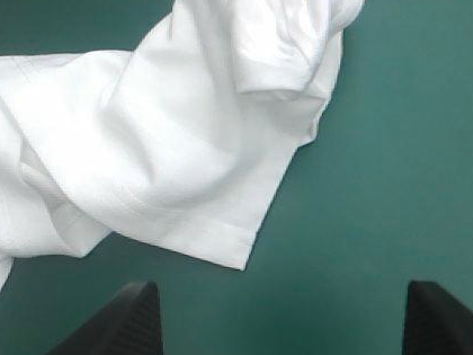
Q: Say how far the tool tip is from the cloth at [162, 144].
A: 15.9cm
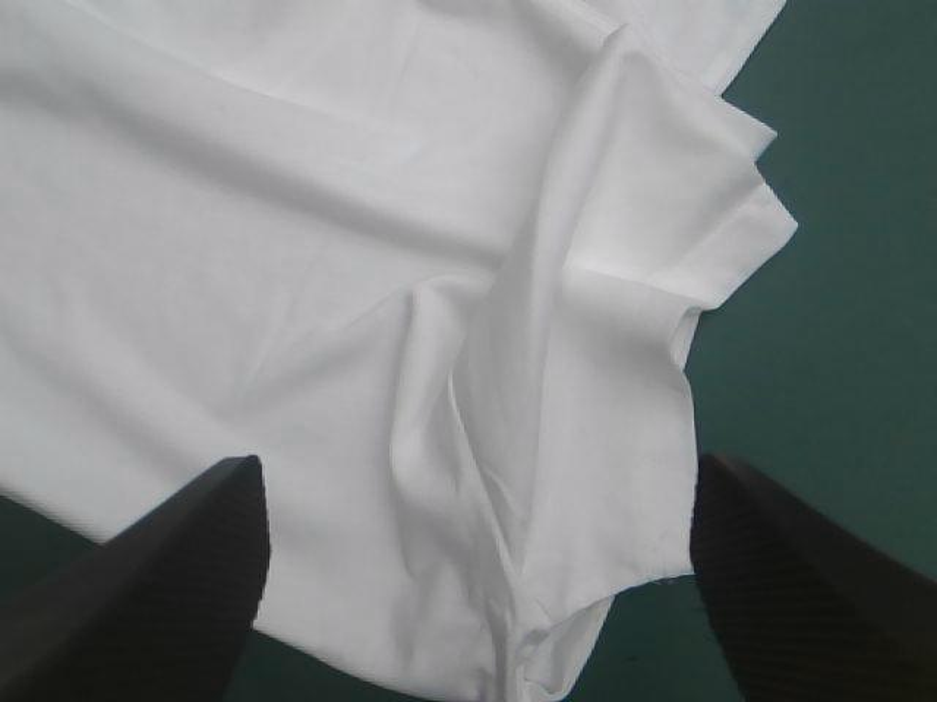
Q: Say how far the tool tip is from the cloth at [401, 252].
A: 18.0cm
